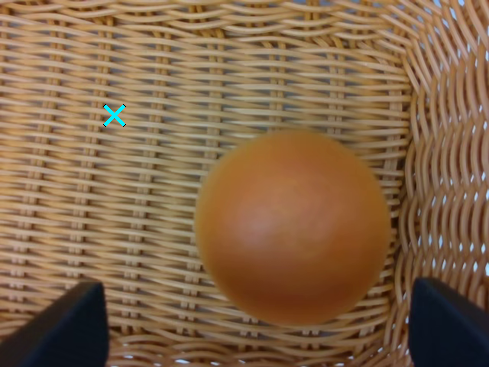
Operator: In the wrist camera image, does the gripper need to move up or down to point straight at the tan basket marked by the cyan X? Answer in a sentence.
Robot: Move the hand up.
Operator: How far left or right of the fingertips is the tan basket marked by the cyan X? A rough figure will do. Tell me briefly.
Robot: 6 centimeters left.
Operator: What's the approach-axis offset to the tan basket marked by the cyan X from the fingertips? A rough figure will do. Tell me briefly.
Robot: Around 9 centimeters to go.
